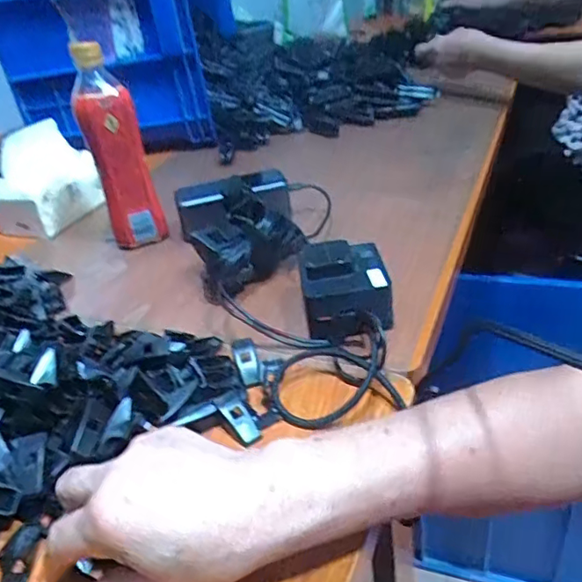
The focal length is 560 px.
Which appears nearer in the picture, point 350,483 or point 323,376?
point 350,483

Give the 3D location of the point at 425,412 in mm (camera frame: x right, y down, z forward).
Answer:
(75, 68, 315)

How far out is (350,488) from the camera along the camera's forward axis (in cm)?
27.8

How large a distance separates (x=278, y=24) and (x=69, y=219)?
122.2cm

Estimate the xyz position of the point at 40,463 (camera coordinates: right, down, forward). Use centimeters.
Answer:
(-16.2, 11.2, 36.5)

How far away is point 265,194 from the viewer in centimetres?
63.9

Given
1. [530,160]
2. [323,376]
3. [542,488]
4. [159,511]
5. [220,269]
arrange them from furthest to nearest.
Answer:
[530,160] > [220,269] > [323,376] > [542,488] > [159,511]

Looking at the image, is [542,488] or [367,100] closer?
[542,488]

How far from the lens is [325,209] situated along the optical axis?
26.36 inches

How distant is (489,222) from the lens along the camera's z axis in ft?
3.436

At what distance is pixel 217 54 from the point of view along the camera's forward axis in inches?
42.74

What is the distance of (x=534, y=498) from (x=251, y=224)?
335 millimetres

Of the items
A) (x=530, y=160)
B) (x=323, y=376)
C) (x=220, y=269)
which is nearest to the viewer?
(x=323, y=376)

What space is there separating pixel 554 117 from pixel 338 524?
41.75 inches

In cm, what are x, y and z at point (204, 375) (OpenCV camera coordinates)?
(-6.7, 6.6, 43.6)

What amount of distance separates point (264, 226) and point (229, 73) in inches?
24.44

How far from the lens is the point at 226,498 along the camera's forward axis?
273mm

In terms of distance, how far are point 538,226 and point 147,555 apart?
967mm

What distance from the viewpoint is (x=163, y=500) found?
0.270 m

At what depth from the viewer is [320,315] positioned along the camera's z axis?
1.514ft

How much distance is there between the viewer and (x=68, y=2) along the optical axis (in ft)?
2.849

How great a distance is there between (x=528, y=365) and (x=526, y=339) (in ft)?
0.276

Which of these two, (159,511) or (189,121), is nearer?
(159,511)
